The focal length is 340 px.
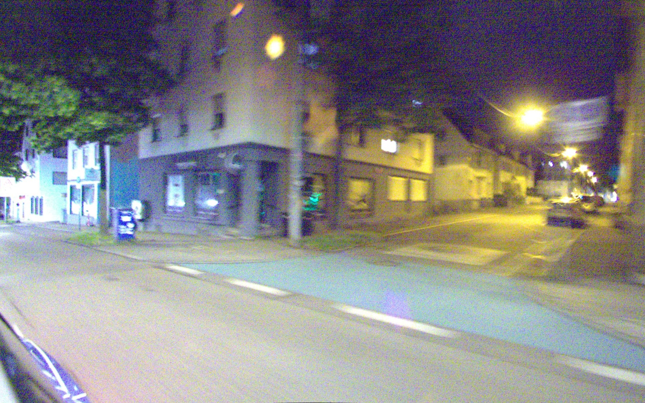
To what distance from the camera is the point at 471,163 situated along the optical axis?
39.2 meters

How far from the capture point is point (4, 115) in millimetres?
10997

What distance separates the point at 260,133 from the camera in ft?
44.4

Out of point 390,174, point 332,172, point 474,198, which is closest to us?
point 332,172

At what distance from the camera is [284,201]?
14.6m

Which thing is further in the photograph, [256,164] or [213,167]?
[213,167]

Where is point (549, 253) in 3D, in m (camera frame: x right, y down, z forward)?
(7.45, 1.65, 10.79)

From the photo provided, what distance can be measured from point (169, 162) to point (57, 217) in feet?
95.7

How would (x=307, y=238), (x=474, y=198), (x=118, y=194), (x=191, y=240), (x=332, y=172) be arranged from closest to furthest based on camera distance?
(x=307, y=238) → (x=191, y=240) → (x=332, y=172) → (x=118, y=194) → (x=474, y=198)

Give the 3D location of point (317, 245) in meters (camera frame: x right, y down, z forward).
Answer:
(0.00, 1.53, 11.68)

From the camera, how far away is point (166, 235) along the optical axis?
55.8 ft

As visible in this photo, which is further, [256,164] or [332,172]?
[332,172]

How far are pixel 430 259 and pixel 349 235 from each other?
416cm

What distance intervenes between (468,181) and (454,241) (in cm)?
2751

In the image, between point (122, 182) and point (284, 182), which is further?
point (122, 182)

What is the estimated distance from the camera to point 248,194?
43.4 ft

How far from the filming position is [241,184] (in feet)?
48.7

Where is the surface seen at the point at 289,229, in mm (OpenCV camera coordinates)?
(-1170, 1196, 14081)

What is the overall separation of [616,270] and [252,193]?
11.2m

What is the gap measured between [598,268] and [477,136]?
36206 millimetres

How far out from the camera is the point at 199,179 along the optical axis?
15908mm

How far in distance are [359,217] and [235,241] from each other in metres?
7.99

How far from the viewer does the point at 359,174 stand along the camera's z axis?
18.9m
